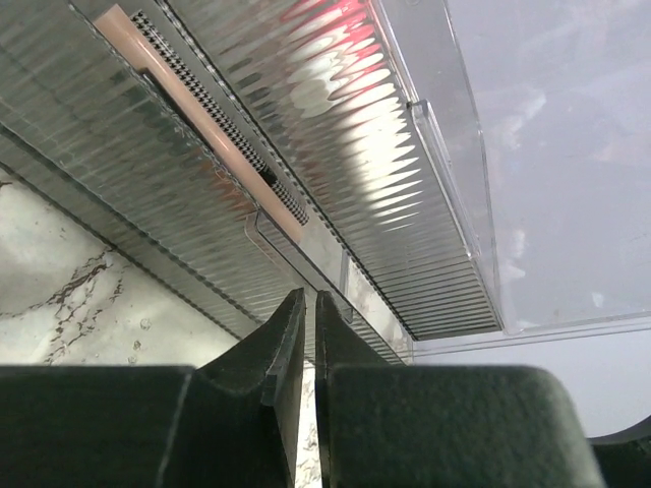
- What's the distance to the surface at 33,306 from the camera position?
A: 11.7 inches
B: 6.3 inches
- B: 6.3 inches
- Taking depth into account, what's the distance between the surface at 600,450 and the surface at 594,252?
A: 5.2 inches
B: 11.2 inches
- B: 11.2 inches
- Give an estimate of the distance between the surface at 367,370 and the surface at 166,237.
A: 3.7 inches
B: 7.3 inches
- B: 7.3 inches
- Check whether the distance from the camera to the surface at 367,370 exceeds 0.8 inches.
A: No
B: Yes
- B: Yes
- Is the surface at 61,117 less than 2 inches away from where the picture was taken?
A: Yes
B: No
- B: No
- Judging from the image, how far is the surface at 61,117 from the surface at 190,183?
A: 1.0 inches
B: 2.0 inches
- B: 2.0 inches
